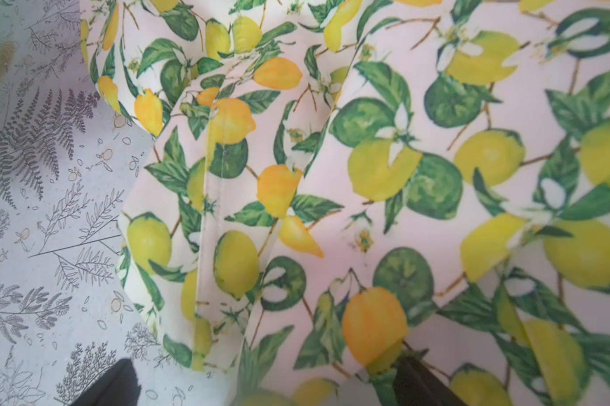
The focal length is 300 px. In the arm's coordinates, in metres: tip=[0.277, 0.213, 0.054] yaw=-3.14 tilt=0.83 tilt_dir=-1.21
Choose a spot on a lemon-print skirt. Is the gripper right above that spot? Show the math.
Lemon-print skirt: pixel (417, 179)
Where the gripper would land: (275, 374)
Gap right in the picture: about 0.050 m
Gap up in the picture: about 0.059 m
Picture right, in the arm's axes = (cos(yaw), sin(yaw)) = (cos(-3.14), sin(-3.14)) = (-1.000, -0.002)
Picture up, in the arm's axes = (-sin(yaw), cos(yaw)) = (0.002, -1.000)
Move = gap right * picture right + gap up * picture up = 0.050 * (-1.000, -0.002) + 0.059 * (0.002, -1.000) = (-0.050, -0.059) m
Target = tip + move = (0.277, 0.213) + (-0.050, -0.059) = (0.227, 0.154) m
Length of the move = sqrt((-0.050)^2 + (-0.059)^2) = 0.077 m
Lined up (within 0.02 m)? 0.077 >= 0.02, so no
